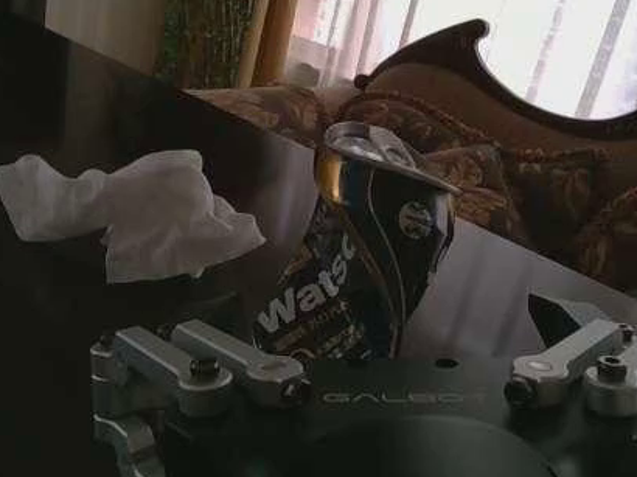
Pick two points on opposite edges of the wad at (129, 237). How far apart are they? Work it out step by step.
Real size ≈ 5.3 cm
Edge pixels: (126, 166), (131, 282)
Size in pixels = sqrt((131 - 126)^2 + (282 - 166)^2) = 116 px
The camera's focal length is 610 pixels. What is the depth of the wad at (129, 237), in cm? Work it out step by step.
Distance from the camera = focal length * real size / size in pixels = 610 * 5.3 / 116 = 27.9 cm
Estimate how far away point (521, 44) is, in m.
2.16
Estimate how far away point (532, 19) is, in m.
2.12
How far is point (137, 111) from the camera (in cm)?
52.8
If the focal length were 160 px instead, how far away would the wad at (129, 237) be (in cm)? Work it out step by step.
Distance from the camera = focal length * real size / size in pixels = 160 * 5.3 / 116 = 7.3 cm
